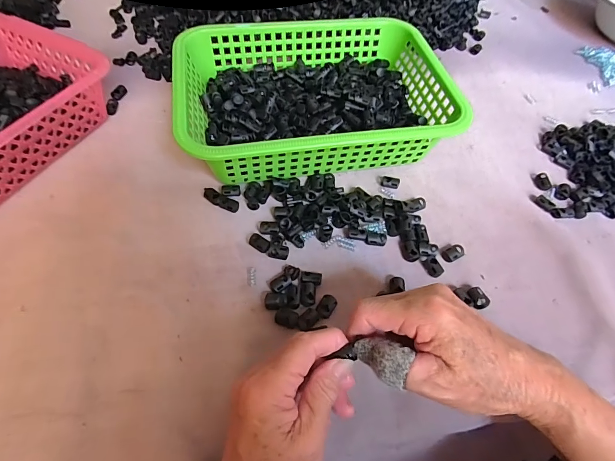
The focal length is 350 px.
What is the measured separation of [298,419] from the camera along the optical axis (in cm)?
20.7

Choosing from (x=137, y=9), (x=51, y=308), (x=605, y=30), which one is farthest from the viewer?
(x=605, y=30)

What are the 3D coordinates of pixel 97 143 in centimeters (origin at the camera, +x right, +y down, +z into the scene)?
(-24.6, -10.2, 41.1)

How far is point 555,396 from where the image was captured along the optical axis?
0.675ft

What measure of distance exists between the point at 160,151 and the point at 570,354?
463 mm

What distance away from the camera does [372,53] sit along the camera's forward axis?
479mm

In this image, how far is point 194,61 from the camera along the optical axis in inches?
16.58

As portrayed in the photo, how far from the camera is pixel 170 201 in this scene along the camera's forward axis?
0.381 meters

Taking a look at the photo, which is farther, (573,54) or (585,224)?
(573,54)

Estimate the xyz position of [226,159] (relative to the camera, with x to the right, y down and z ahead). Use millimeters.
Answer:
(-77, -68, 335)

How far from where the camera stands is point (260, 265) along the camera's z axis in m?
0.335

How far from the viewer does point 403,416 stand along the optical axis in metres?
0.274

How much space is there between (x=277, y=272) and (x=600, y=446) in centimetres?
25.1

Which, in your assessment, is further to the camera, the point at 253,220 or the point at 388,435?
the point at 253,220

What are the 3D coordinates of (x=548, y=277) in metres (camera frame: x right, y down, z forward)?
(0.238, 0.047, 0.348)

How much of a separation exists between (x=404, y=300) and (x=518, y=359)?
73mm

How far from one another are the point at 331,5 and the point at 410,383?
0.555m

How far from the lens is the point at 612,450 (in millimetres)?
202

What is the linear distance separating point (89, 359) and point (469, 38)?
0.702 metres

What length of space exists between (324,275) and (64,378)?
0.220 m

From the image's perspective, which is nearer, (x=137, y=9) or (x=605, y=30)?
(x=137, y=9)

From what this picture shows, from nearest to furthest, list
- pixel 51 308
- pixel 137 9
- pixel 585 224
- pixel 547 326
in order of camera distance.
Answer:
pixel 51 308 < pixel 547 326 < pixel 585 224 < pixel 137 9

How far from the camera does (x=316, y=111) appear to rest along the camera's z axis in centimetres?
41.6
